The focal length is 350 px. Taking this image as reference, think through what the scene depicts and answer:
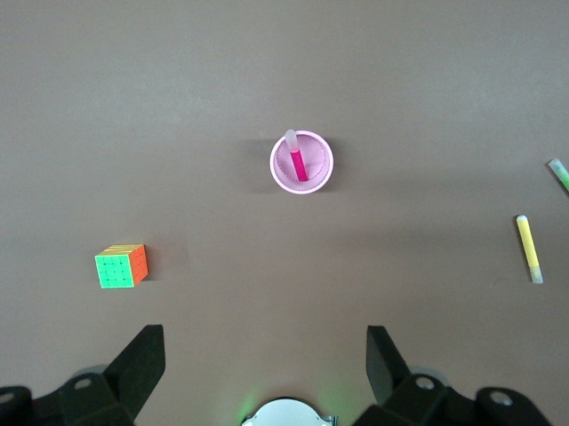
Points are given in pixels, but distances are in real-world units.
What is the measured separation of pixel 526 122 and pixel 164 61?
595 millimetres

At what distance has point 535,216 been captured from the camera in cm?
59.0

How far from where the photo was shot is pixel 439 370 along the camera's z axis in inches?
26.04

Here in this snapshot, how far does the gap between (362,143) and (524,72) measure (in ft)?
0.90

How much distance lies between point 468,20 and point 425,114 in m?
0.15

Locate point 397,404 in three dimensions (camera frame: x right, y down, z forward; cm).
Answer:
(3.0, 5.1, 9.3)

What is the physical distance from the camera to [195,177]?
59.5 centimetres

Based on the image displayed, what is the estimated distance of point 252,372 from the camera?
0.68 m

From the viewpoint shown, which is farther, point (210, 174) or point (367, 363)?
point (210, 174)

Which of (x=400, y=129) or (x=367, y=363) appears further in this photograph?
(x=400, y=129)

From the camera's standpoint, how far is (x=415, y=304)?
0.63 metres

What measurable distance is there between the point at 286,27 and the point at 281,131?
159 mm

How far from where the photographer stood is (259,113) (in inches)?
22.33

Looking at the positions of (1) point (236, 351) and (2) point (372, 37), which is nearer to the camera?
(2) point (372, 37)

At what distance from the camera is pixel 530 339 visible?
64.0 cm

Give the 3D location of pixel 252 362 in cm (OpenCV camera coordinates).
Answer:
(-6.7, 28.7, 67.5)

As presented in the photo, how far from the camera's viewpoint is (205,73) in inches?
21.89

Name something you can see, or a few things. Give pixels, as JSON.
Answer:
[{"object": "pink cup", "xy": [320, 173]}]
